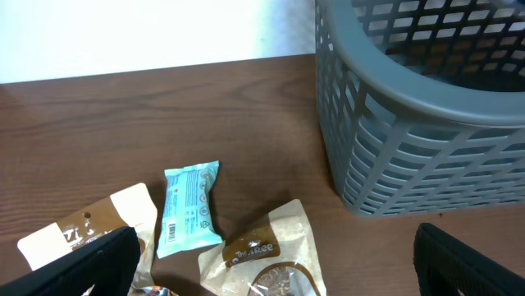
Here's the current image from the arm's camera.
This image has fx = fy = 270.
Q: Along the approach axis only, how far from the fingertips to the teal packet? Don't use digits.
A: Nineteen centimetres.
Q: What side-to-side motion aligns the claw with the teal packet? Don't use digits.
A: Left by ten centimetres.
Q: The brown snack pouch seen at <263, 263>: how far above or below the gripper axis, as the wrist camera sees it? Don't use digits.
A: Down by eighteen centimetres.
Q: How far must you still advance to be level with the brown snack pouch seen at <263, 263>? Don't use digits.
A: Fourteen centimetres.
